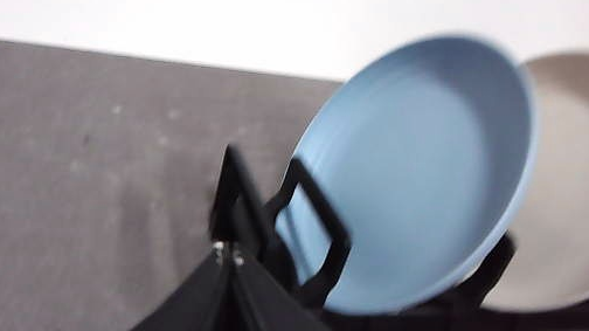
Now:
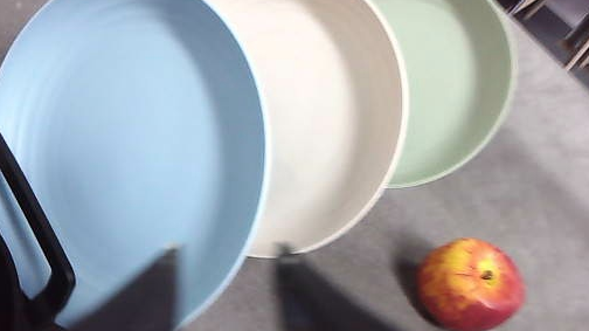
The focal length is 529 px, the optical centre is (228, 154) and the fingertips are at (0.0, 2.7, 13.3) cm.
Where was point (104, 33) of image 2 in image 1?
[389, 97]
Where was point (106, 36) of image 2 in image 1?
[391, 99]
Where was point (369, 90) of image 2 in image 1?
out of view
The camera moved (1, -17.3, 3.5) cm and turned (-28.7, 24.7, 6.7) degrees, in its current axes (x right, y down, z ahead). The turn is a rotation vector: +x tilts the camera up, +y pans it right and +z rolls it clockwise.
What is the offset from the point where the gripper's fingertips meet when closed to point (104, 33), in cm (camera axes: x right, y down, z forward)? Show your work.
Match in image 1: (389, 97)
Lens distortion: small
Corrected for the turn = (389, 97) rotated by (28.7, -24.7, -6.7) degrees = (133, -218)
Disparity in y = -218 - 33 = -251 px
Pixels from centre = -218 - 154 = -372 px
Depth = (focal length × move down - pixels from centre × move ahead) / disparity = (529 × (-17.3) - (-372) × 3.5) / (-251) = (-9151.7 - (-1302)) / (-251) = -7849.7 / (-251) = 31.3 cm
Right of the camera = (x - centre x) × depth / focal length = (104 - 228) × 31.3 / 529 = -7.3 cm
Down from the camera = (y - centre y) × depth / focal length = (33 - 154) × 31.3 / 529 = -7.2 cm
From the fingertips = (right, down, depth) - fingertips = (-7.3, -7.2, 31.3) - (0.0, 2.7, 13.3) = (-7.3, -9.9, 18.0) cm
Between the fingers? no
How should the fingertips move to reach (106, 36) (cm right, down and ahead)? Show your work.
Match in image 1: (391, 99)
Lens distortion: small
Corrected for the turn = (391, 99) rotated by (28.7, -24.7, -6.7) degrees = (135, -215)
Disparity in y = -215 - 36 = -251 px
Pixels from centre = -215 - 154 = -369 px
Depth = (focal length × move down - pixels from centre × move ahead) / disparity = (529 × (-17.3) - (-369) × 3.5) / (-251) = (-9151.7 - (-1291.5)) / (-251) = -7860.2 / (-251) = 31.3 cm
Right of the camera = (x - centre x) × depth / focal length = (106 - 228) × 31.3 / 529 = -7.2 cm
Down from the camera = (y - centre y) × depth / focal length = (36 - 154) × 31.3 / 529 = -7.0 cm
From the fingertips = (right, down, depth) - fingertips = (-7.2, -7.0, 31.3) - (0.0, 2.7, 13.3) = (-7.2, -9.7, 18.0) cm
Between the fingers? no
